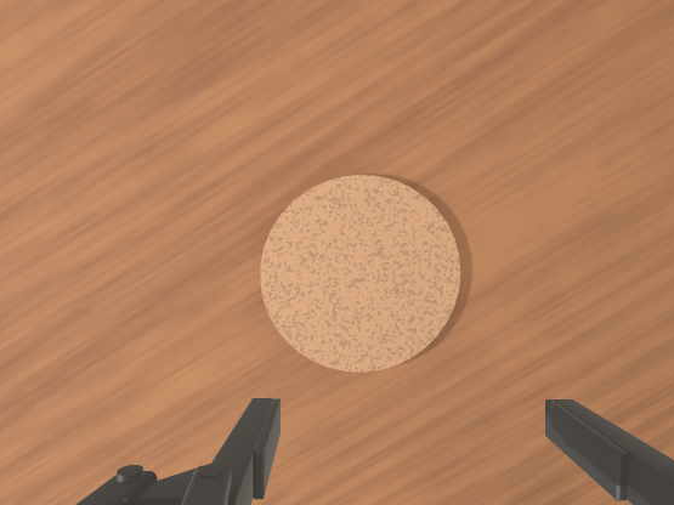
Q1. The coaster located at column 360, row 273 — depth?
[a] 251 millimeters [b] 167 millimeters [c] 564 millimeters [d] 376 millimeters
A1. a

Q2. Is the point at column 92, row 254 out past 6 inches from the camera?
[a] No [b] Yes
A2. b

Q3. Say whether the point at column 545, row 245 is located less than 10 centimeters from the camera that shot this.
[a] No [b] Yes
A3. a

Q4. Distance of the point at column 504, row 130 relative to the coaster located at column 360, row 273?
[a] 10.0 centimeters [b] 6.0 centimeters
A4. a

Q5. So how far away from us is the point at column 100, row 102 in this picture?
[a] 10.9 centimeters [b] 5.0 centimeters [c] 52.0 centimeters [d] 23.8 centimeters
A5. d

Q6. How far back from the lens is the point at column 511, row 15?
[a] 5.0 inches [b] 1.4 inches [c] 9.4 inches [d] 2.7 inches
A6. c

